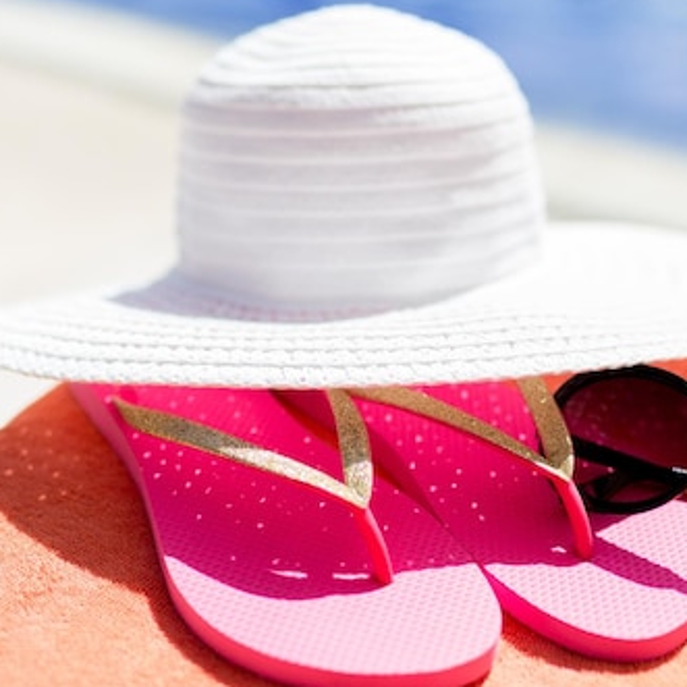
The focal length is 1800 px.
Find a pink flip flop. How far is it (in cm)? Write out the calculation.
Position in the image: (299, 542)
Endpoints: (71, 385), (478, 679)
Span in the image = √((478 - 71)² + (679 - 385)²) = 502 px
Physical span ≈ 18.3 cm
Depth = focal length × physical span / span in the image = 1800 × 18.3 / 502 = 65.6 cm
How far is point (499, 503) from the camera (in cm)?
69.9
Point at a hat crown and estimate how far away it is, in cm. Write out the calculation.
Position in the image: (355, 169)
Endpoints: (181, 181), (534, 152)
Span in the image = √((534 - 181)² + (181 - 152)²) = 354 px
Physical span ≈ 14.0 cm
Depth = focal length × physical span / span in the image = 1800 × 14.0 / 354 = 71.2 cm
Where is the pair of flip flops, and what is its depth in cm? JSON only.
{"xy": [395, 530], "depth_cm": 68.2}
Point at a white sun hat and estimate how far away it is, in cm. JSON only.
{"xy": [382, 235], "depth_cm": 70.9}
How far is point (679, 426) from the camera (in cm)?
70.3
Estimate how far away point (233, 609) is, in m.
0.629
